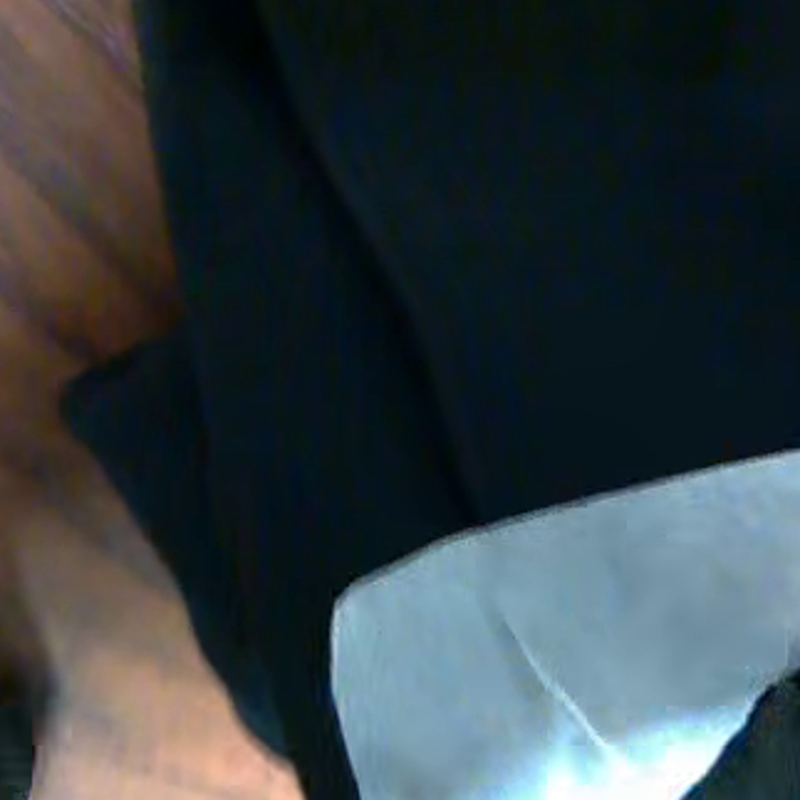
The black cloth at pixel <613, 241> sits 6.1 centimeters from the gripper's fingertips.
